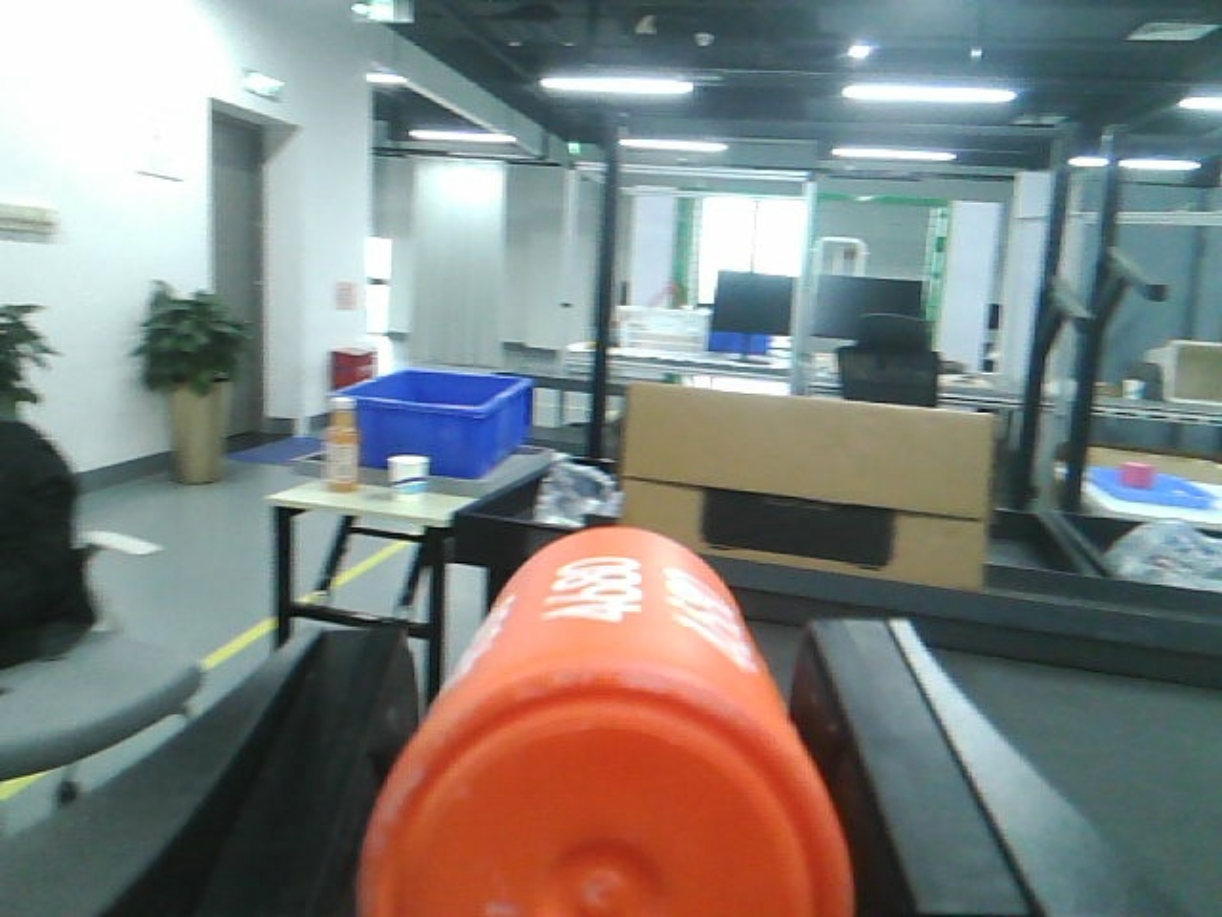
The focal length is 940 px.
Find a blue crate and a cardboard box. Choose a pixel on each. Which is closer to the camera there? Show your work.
Blue crate: at (417, 409), depth ≈ 244.6 cm
Cardboard box: at (837, 486), depth ≈ 115.2 cm
Depths: 115.2 < 244.6
Answer: cardboard box
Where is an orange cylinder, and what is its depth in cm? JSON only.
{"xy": [604, 765], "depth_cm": 7.8}
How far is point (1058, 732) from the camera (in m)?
1.016
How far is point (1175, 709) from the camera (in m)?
1.090
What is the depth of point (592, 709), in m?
0.078
